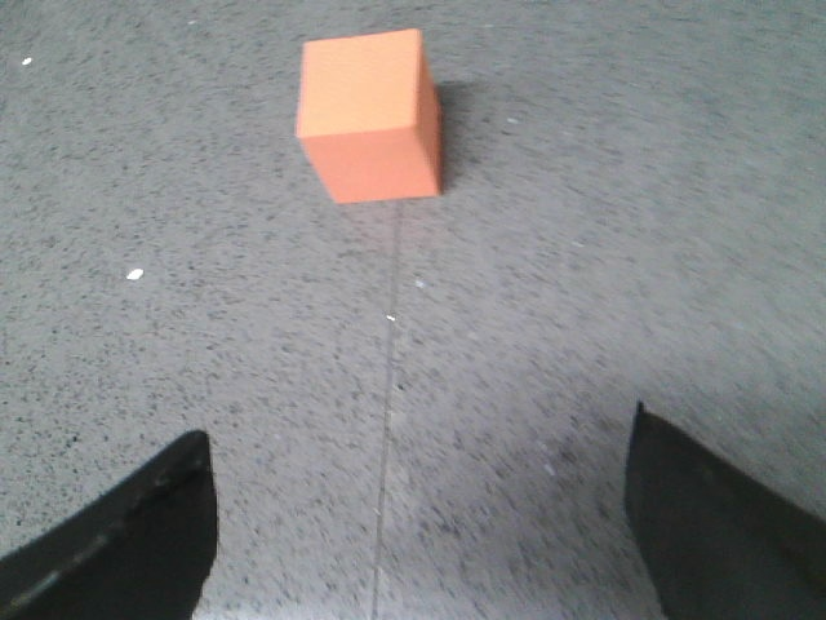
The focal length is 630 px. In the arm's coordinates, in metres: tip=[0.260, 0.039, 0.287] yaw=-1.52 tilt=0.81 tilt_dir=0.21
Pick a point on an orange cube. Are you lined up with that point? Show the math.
Orange cube: at (368, 123)
Where the gripper would land if lowered straight down: (496, 541)
Gap right in the picture ≈ -0.043 m
Gap up in the picture ≈ 0.182 m
Picture right, in the arm's axes = (cos(yaw), sin(yaw)) = (cos(-1.52), sin(-1.52)) = (0.051, -0.999)
Picture up, in the arm's axes = (-sin(yaw), cos(yaw)) = (0.999, 0.051)
Move = gap right × picture right + gap up × picture up = -0.043 × (0.051, -0.999) + 0.182 × (0.999, 0.051) = (0.180, 0.052) m
Goal = tip + move = (0.260, 0.039) + (0.180, 0.052) = (0.440, 0.091) m
Length of the move = √(0.180² + 0.052²) = 0.187 m
Lined up (within 0.02 m)? 0.187 ≥ 0.02, so no
